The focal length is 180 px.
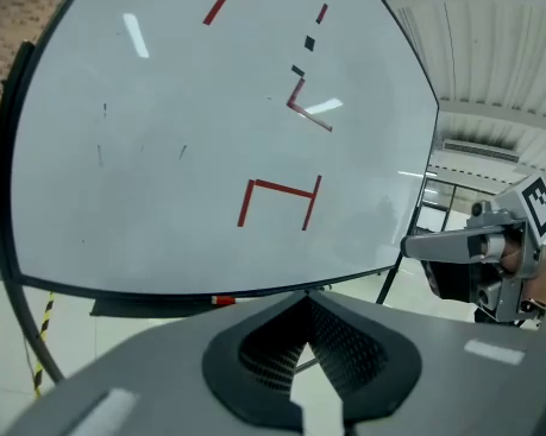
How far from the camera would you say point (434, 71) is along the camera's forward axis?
1219mm

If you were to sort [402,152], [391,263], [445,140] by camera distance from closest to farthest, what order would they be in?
[402,152] → [391,263] → [445,140]

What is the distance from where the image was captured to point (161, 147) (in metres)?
0.218

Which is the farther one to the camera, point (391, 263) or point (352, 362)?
point (391, 263)

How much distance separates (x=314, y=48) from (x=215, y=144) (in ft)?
0.869

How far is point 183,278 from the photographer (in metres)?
0.289

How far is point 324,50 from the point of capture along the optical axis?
10.27 inches

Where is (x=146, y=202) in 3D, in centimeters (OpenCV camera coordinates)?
(-17.6, -1.9, 23.2)

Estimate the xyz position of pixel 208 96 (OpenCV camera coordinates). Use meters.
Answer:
(-0.096, -0.167, 0.221)

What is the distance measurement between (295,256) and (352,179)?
0.235 metres

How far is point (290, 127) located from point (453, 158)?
187.50 inches

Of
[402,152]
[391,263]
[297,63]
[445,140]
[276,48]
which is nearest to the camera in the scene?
[276,48]

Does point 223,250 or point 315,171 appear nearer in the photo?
point 223,250

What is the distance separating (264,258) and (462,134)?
4158 millimetres

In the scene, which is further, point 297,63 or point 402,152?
point 402,152

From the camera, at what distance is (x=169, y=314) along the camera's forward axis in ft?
0.833

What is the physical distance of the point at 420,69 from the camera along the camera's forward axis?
1.412 feet

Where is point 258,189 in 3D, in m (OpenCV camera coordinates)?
(-0.025, -0.048, 0.305)

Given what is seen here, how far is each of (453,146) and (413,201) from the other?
346.4 cm

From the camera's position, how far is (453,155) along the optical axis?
8.135 ft

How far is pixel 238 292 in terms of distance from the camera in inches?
13.78

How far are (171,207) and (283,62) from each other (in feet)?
0.958

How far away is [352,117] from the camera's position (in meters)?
0.348
